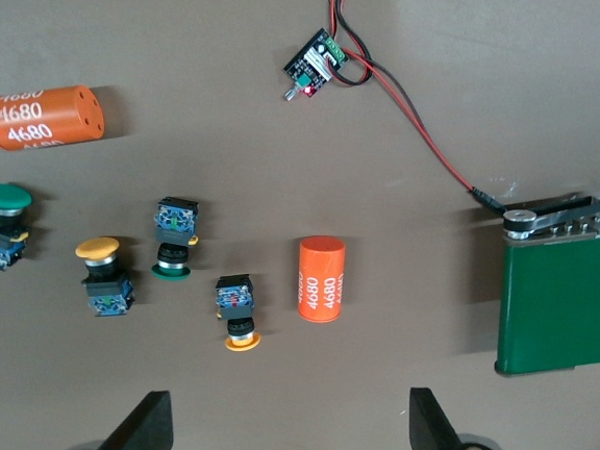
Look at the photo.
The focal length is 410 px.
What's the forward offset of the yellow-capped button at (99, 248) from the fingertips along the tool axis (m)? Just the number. 0.235
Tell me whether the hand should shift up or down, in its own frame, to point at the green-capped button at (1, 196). up
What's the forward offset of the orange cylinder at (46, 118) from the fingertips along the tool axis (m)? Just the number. 0.181
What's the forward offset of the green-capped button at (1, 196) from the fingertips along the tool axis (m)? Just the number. 0.216
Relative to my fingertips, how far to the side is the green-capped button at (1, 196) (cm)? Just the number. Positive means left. +28.5
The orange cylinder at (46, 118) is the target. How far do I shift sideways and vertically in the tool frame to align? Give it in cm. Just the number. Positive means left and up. [+21.6, +15.2]
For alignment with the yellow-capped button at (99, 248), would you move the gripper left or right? left
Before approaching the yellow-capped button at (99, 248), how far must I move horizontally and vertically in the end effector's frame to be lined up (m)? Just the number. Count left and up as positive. [+0.206, +0.039]
